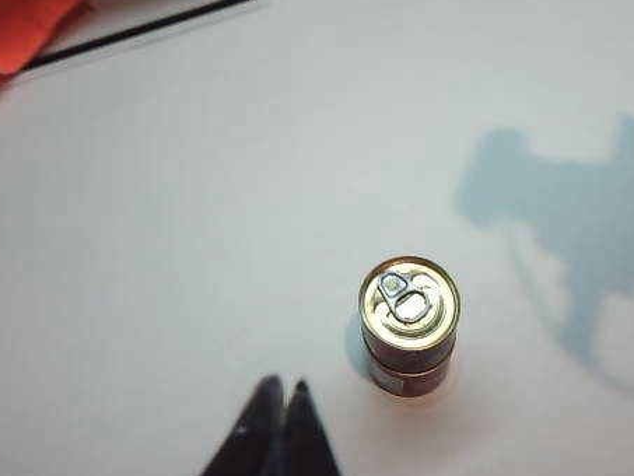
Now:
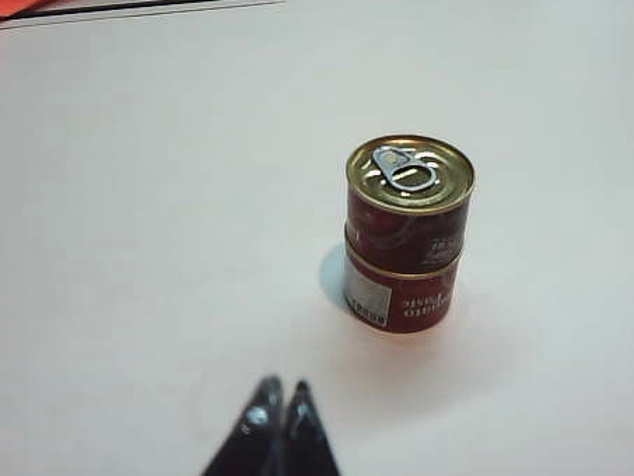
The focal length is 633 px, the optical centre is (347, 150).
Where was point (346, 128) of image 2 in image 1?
[348, 172]
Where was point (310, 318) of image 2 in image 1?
[342, 390]
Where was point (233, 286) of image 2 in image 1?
[278, 365]
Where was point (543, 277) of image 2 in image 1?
[522, 323]
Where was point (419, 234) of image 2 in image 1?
[419, 357]
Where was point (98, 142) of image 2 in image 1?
[138, 221]
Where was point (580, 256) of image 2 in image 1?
[552, 297]
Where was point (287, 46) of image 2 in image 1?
[282, 70]
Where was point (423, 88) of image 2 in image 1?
[412, 110]
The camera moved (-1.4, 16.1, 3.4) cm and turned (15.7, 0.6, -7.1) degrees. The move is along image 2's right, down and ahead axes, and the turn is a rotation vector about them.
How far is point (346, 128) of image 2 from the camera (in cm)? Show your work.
In image 1: (348, 172)
Lens distortion: small
Corrected for the turn = (348, 172) rotated by (-15.7, -0.6, 7.1) degrees = (327, 351)
Parallax in y = 351 - 128 = 223 px
Pixels from centre = 351 - 150 = 201 px
Depth = (focal length · move down - pixels from centre · move ahead) / parallax = (633 · 16.1 - 201 · 3.4) / 223 = (10191.3 - 683.4) / 223 = 9507.9 / 223 = 42.6 cm
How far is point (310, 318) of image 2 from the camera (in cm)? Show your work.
In image 1: (342, 390)
Lens distortion: small
Corrected for the turn = (342, 390) rotated by (-15.7, -0.6, 7.1) degrees = (288, 614)
Parallax in y = 614 - 318 = 296 px
Pixels from centre = 614 - 150 = 464 px
Depth = (focal length · move down - pixels from centre · move ahead) / parallax = (633 · 16.1 - 464 · 3.4) / 296 = (10191.3 - 1577.6) / 296 = 8613.7 / 296 = 29.1 cm
